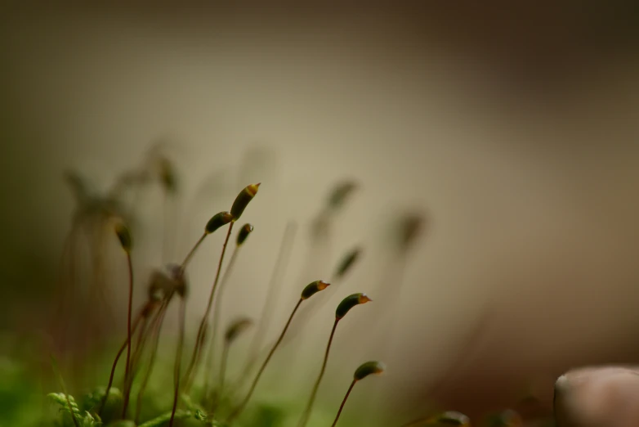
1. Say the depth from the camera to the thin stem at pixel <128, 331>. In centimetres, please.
About 5.0 cm.
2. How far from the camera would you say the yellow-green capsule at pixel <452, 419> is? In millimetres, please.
48 mm.
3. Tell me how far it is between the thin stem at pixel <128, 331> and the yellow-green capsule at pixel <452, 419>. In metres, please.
The distance is about 0.019 m.
